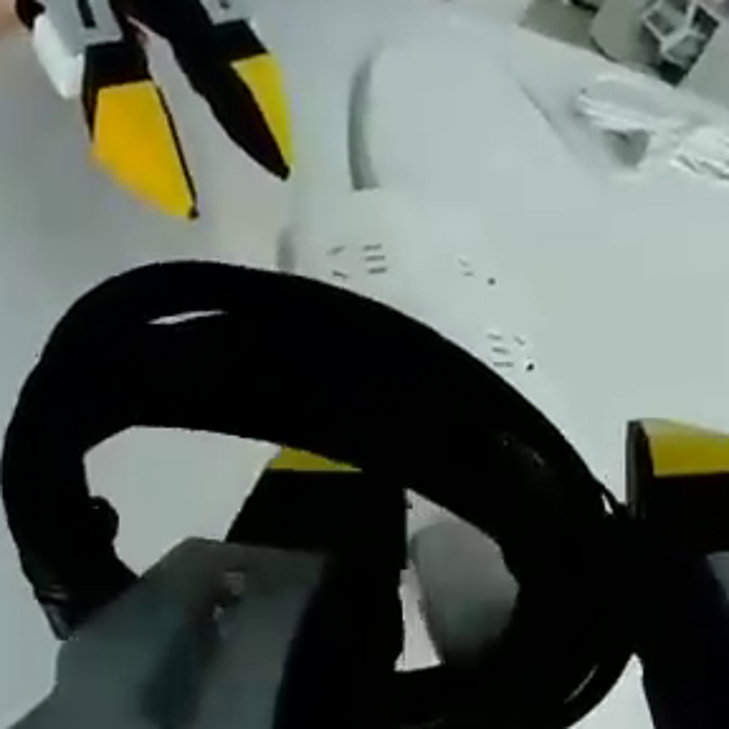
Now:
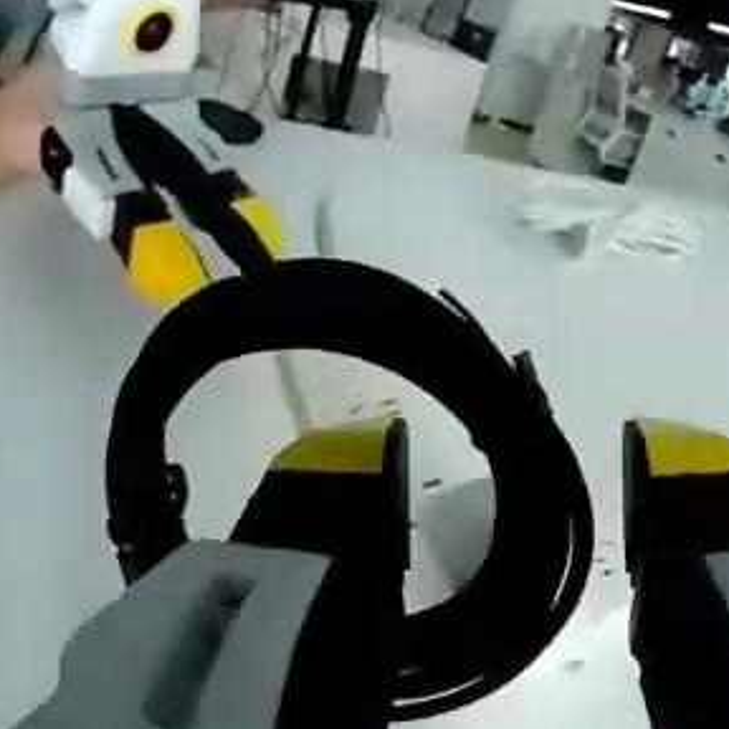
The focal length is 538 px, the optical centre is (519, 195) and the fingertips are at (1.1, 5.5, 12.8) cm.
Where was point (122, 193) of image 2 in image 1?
[95, 45]
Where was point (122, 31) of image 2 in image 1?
out of view
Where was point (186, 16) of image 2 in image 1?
out of view
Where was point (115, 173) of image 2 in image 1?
[93, 20]
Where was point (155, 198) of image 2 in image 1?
[136, 52]
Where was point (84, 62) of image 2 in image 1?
out of view
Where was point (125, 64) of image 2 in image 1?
out of view
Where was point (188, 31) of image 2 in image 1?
out of view
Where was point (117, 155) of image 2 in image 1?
out of view
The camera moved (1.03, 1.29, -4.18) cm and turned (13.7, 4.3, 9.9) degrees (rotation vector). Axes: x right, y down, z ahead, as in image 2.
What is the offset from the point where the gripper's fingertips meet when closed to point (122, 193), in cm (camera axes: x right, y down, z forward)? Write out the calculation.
Same point in image 1: (95, 45)
Lens distortion: too large to triangulate
Depth by eye ≈ 17.4 cm
Right of the camera ≈ -16.0 cm
Down from the camera ≈ -0.1 cm
From the fingertips = (right, down, depth) - fingertips = (-16.0, -0.1, 17.4) - (1.1, 5.5, 12.8) = (-17.1, -5.6, 4.6) cm
Would closing now pinch that exact spot? no
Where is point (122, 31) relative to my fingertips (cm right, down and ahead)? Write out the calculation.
Same point in image 1: out of view, so can't triangulate
Depth by eye ≈ 18.3 cm
Right of the camera ≈ -17.6 cm
Down from the camera ≈ -7.3 cm
From the fingertips = (right, down, depth) - fingertips = (-17.6, -7.3, 18.3) - (1.1, 5.5, 12.8) = (-18.7, -12.8, 5.5) cm
Would closing now pinch that exact spot? no
